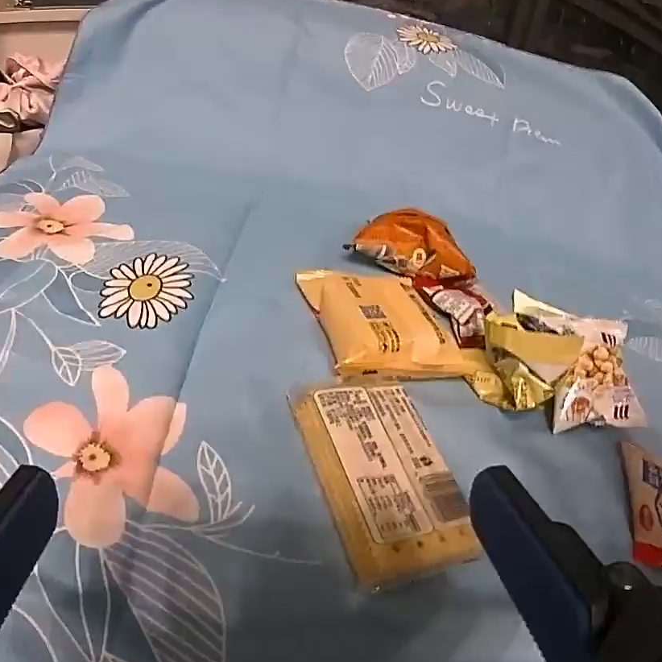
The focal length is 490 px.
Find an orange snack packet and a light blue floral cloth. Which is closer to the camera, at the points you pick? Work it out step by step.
Orange snack packet: at (409, 240), depth ≈ 31.4 cm
Light blue floral cloth: at (105, 320), depth ≈ 26.1 cm
Depths: 26.1 < 31.4
Closer: light blue floral cloth
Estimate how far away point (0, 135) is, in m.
0.45
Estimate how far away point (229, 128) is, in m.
0.47
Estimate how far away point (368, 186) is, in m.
0.43
